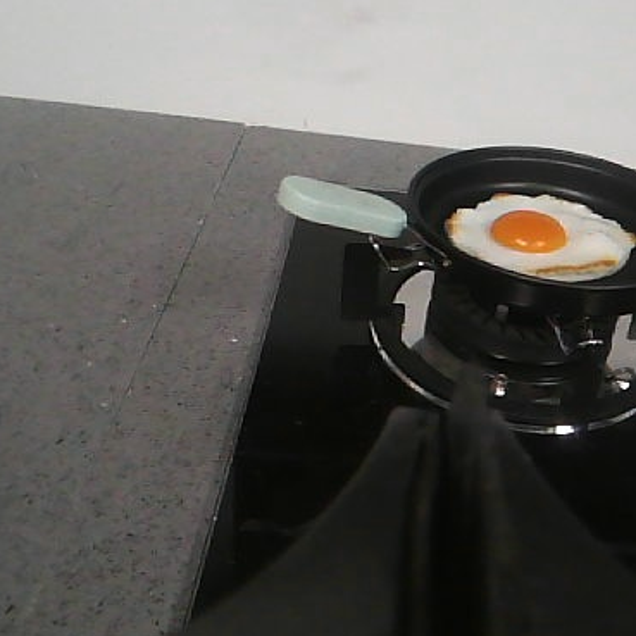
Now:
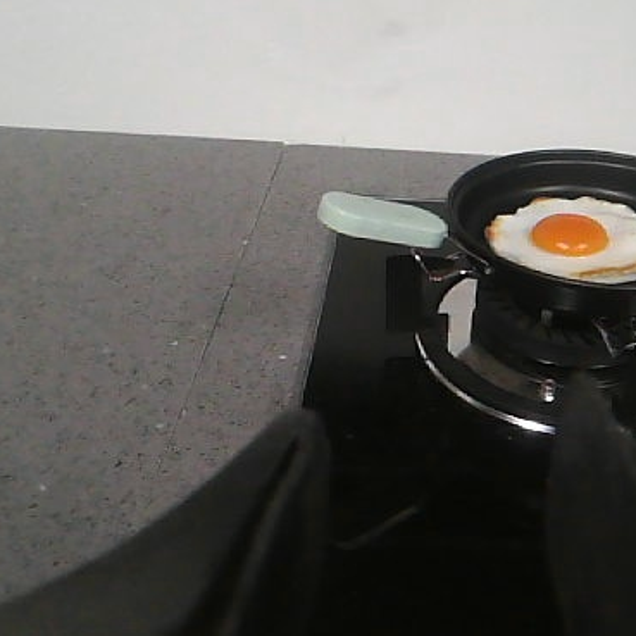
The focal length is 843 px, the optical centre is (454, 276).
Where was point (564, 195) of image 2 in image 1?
[525, 192]
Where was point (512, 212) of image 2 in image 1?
[473, 206]
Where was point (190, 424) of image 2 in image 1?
[135, 404]
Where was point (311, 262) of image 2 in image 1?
[267, 246]
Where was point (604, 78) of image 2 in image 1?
[569, 78]
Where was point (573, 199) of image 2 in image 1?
[533, 196]
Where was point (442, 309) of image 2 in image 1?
[398, 299]
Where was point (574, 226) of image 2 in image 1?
[533, 223]
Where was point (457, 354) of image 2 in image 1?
[411, 345]
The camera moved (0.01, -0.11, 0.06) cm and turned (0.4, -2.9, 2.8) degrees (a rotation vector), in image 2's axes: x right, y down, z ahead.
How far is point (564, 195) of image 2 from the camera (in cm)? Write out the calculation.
In image 1: (525, 192)
Lens distortion: small
With the camera's turn undone = (525, 192) rotated by (-0.4, 2.9, -2.8) degrees = (564, 193)
Shift in y = 193 - 195 = -2 px, too small to triangulate
Depth by eye: about 51.7 cm
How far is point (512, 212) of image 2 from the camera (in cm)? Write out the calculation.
In image 1: (473, 206)
Lens distortion: small
With the camera's turn undone = (473, 206) rotated by (-0.4, 2.9, -2.8) degrees = (512, 210)
Shift in y = 210 - 212 = -2 px, too small to triangulate
Depth by eye: about 49.6 cm
